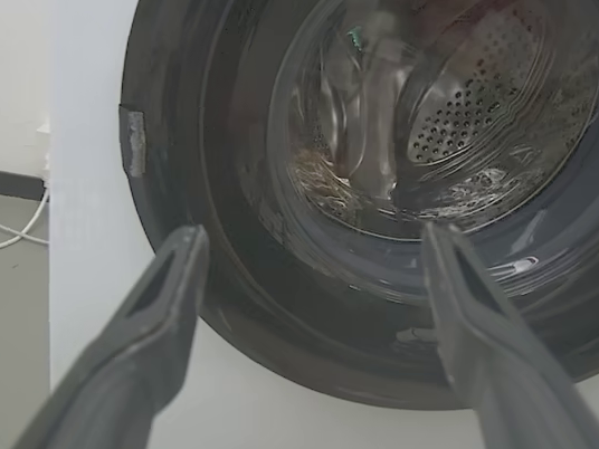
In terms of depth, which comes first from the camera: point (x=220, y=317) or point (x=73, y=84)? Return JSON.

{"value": "point (x=73, y=84)"}

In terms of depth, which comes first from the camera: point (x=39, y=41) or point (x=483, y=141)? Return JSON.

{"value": "point (x=483, y=141)"}

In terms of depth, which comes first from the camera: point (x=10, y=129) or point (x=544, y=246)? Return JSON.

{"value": "point (x=544, y=246)"}

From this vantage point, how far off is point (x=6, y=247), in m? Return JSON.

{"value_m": 0.996}

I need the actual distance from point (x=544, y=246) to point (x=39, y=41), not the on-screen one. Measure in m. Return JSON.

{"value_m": 0.914}

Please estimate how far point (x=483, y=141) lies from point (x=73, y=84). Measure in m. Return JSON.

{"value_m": 0.335}

